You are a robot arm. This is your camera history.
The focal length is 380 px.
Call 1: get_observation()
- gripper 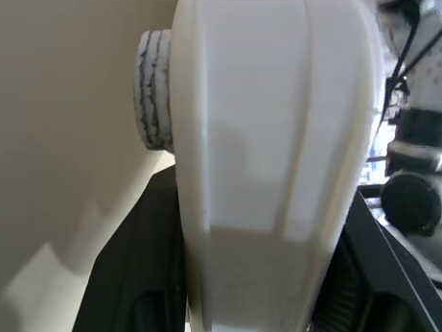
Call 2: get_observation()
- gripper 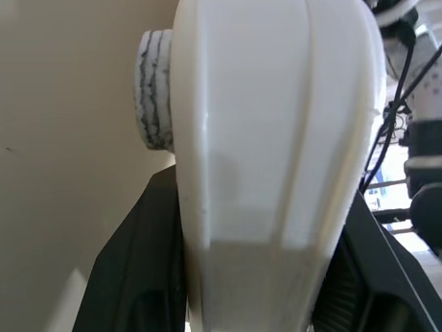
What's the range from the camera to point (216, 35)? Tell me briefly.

The camera is 5.1 cm from point (216, 35).

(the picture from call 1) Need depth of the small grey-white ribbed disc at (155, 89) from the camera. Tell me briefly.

Close to 5.8 cm.

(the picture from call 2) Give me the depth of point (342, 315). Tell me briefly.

Point (342, 315) sits about 6.3 cm away.

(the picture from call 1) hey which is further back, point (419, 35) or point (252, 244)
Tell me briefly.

Point (419, 35), by depth.

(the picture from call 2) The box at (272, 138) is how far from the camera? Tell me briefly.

The box at (272, 138) sits about 5.3 cm away.

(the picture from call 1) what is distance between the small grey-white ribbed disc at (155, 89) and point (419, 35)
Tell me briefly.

Looks like 33.4 cm.

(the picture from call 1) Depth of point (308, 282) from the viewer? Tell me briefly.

The camera is 6.4 cm from point (308, 282).

